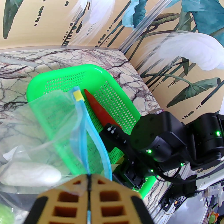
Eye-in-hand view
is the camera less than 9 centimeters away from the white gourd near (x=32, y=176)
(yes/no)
No.
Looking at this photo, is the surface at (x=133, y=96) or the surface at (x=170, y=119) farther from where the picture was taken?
That's the surface at (x=133, y=96).
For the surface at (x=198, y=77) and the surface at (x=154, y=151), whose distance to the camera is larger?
The surface at (x=198, y=77) is further away.
